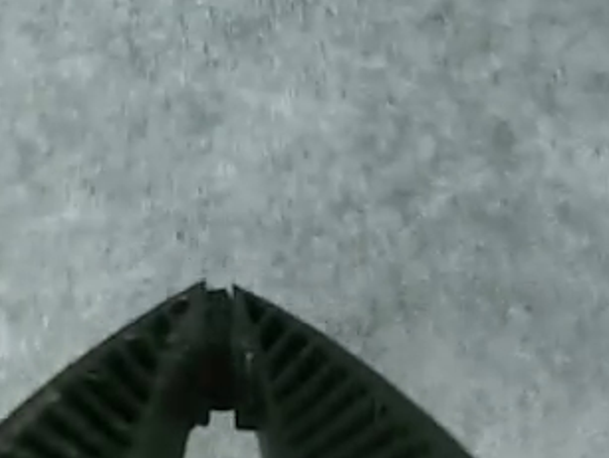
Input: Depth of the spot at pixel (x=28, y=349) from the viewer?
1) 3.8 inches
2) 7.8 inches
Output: 2) 7.8 inches
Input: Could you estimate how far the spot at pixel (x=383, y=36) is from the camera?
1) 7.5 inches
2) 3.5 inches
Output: 1) 7.5 inches
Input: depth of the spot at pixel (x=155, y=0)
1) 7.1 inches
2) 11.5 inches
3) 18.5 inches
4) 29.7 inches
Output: 1) 7.1 inches
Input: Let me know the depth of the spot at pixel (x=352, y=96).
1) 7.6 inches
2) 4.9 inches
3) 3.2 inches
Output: 1) 7.6 inches
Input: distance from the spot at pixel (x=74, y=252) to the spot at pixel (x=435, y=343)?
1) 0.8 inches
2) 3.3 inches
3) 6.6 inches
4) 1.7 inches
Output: 2) 3.3 inches
